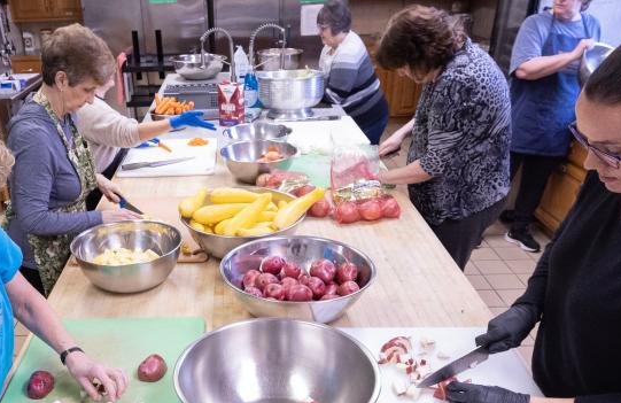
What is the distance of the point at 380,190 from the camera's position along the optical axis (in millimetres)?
2205

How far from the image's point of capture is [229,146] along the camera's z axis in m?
2.49

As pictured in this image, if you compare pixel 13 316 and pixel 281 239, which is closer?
pixel 13 316

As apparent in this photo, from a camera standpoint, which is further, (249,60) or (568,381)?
(249,60)

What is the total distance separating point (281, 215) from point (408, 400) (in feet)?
2.61

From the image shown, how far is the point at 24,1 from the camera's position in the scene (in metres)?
6.26

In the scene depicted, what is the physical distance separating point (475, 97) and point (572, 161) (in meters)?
2.08

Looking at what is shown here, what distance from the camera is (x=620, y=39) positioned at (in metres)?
3.79

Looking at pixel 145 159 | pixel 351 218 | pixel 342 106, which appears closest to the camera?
pixel 351 218

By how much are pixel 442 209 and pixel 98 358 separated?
1459 mm

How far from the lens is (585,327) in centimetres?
113

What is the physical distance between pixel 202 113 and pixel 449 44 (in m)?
1.65

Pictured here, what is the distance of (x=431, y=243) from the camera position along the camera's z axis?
191 cm

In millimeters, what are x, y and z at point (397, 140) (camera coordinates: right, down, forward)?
(431, -298, 2797)

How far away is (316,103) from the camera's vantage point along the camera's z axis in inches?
141

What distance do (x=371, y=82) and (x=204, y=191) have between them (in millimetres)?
2054

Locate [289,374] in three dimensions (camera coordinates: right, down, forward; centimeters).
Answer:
(-5, 39, 121)

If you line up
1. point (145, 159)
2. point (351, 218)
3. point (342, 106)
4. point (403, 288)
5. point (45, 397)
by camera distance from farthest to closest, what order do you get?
point (342, 106)
point (145, 159)
point (351, 218)
point (403, 288)
point (45, 397)

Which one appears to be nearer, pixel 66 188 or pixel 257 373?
pixel 257 373

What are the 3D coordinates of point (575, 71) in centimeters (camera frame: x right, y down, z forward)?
(160, -78, 346)

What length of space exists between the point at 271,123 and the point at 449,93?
1.12m

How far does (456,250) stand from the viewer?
2.36 m

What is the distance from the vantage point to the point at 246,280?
1.46 meters
